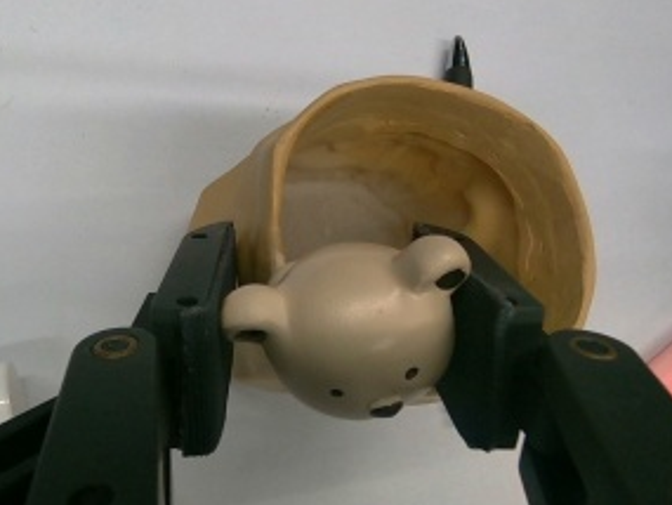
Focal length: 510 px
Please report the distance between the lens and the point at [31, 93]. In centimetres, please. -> Approximately 15.0 cm.
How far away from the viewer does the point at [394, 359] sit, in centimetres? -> Approximately 8.5 cm.
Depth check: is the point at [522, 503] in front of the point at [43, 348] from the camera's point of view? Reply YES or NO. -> NO.
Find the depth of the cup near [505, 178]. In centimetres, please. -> Approximately 11.9 cm.
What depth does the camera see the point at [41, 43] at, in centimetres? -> Approximately 15.4 cm.
